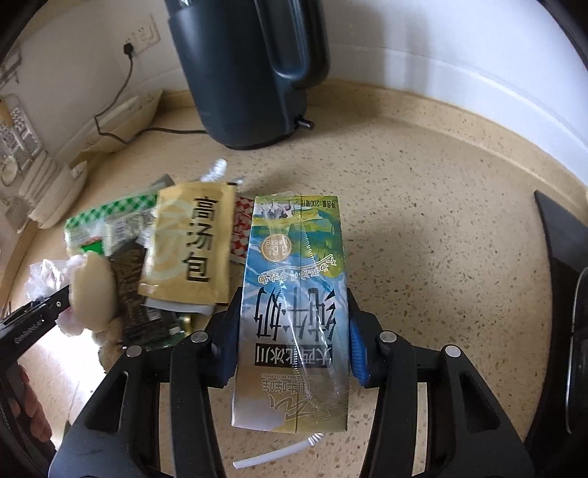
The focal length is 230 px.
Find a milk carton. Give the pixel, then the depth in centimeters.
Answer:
[294,294], 9.6 centimeters

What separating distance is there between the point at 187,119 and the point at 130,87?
0.356 metres

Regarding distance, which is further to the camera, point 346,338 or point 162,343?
point 162,343

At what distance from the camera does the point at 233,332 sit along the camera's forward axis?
84mm

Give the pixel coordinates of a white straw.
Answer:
(272, 454)

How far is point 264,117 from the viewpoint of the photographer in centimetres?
22.4

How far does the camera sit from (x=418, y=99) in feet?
0.771

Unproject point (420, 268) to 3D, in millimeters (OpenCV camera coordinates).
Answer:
(99, 23, 154)

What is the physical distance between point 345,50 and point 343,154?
17.2cm

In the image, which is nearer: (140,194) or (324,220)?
(324,220)

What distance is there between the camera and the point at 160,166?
295 millimetres

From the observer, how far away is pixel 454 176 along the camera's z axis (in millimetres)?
202

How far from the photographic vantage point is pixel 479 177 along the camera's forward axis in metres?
0.196

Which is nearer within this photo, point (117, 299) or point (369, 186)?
point (117, 299)

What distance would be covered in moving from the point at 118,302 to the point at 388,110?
39.6cm

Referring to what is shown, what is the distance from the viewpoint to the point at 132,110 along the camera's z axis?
35.9 centimetres

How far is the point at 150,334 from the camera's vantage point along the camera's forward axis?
0.142m

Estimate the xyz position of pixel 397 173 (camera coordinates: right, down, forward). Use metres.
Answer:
(0.110, -0.068, 0.213)

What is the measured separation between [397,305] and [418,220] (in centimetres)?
8.1
